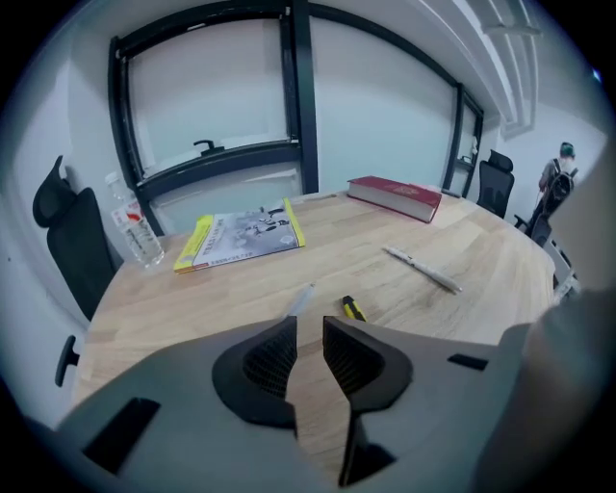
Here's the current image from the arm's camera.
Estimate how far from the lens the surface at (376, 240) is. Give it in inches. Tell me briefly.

From the viewpoint of this photo, the surface at (376, 240) is 10.7 in away.

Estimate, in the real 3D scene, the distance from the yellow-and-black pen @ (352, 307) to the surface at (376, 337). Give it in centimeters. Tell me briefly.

The distance from the yellow-and-black pen @ (352, 307) to the surface at (376, 337) is 9.4 cm.

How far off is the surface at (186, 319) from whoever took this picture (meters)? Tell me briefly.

The range from the camera to the surface at (186, 319) is 0.157 m.

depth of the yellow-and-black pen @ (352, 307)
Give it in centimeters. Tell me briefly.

Measured from the camera, the yellow-and-black pen @ (352, 307) is 15.8 cm away.

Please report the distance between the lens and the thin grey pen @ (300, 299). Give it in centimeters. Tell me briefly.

The thin grey pen @ (300, 299) has a depth from the camera of 18.2 cm.

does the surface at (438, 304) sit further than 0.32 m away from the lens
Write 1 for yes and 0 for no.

0

